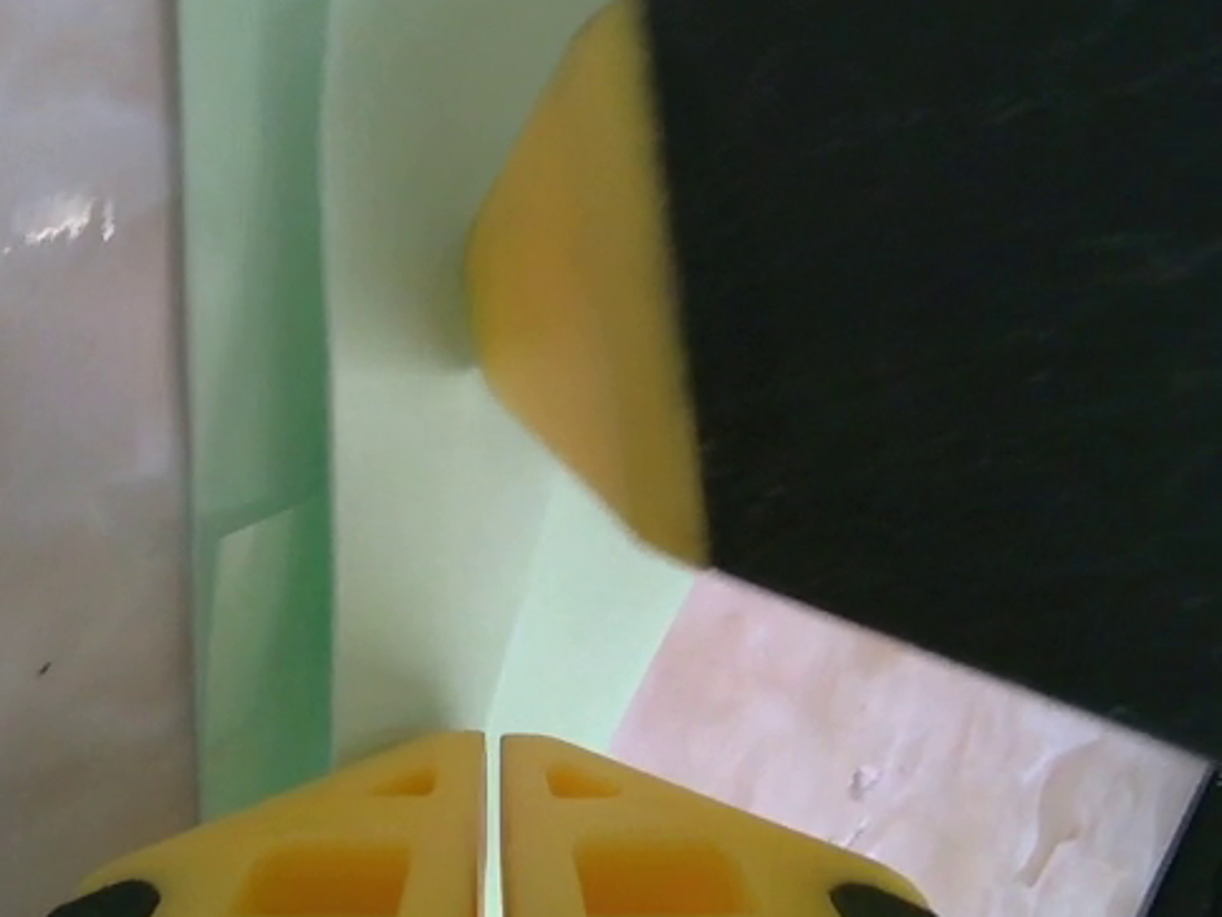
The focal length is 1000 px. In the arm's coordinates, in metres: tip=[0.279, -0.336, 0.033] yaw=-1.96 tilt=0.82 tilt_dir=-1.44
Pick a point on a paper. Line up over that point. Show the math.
Paper: at (405, 461)
Going straight down, the gripper lands at: (389, 727)
Error right in the image ≈ 0.001 m
Error up in the image ≈ 0.029 m
Image right, in the arm's axes = (cos(yaw), sin(yaw)) = (cos(-1.96), sin(-1.96)) = (-0.379, -0.925)
Image up, in the arm's axes = (-sin(yaw), cos(yaw)) = (0.925, -0.379)
Move = error right × image right + error up × image up = 0.001 × (-0.379, -0.925) + 0.029 × (0.925, -0.379) = (0.026, -0.012) m
Target = tip + move = (0.279, -0.336) + (0.026, -0.012) = (0.305, -0.348) m
Distance to move = √(0.026² + (-0.012)²) = 0.029 m
Lined up to begin with (within 0.02 m)? 0.029 ≥ 0.02, so no
